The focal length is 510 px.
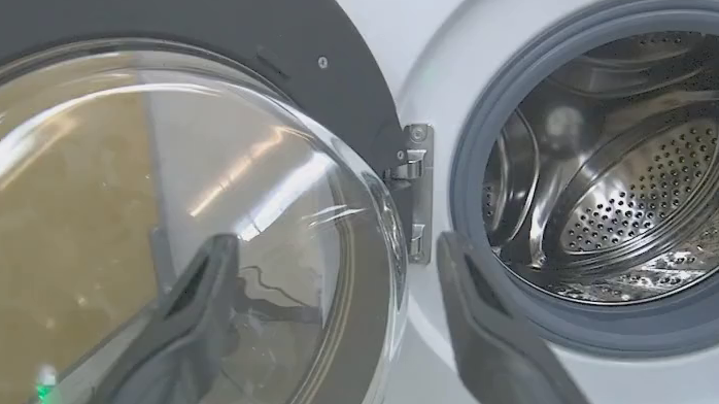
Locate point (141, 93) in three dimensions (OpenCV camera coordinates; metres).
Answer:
(-0.102, -0.050, 0.232)

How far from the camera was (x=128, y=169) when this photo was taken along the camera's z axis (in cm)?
23.3

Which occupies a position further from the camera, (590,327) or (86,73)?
(590,327)

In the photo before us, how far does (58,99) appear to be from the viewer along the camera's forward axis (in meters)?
0.22

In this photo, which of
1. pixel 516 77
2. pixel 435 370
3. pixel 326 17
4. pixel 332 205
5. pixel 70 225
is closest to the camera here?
pixel 70 225

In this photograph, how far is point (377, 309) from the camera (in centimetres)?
31.2

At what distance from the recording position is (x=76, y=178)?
0.22 meters

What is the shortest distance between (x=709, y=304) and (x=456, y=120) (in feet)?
0.99

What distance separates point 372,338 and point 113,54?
21.0cm

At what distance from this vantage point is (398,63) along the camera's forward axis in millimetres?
438

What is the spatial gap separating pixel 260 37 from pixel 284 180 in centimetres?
9.8

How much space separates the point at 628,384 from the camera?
505 millimetres

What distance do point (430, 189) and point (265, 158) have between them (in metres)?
0.25

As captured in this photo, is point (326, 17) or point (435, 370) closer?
point (326, 17)

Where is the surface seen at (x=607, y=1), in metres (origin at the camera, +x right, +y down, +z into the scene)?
(0.199, -0.162, 0.412)

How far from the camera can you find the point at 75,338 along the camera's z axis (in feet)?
0.75

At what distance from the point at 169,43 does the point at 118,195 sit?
3.38 inches

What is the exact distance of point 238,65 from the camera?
29.2 centimetres

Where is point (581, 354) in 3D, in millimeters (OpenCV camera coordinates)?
(223, 154, 508)

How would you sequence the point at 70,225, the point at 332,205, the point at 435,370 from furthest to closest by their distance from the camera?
the point at 435,370 > the point at 332,205 > the point at 70,225

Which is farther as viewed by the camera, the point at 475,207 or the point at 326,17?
the point at 475,207

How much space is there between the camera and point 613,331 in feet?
1.64

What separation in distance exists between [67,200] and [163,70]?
0.08 metres
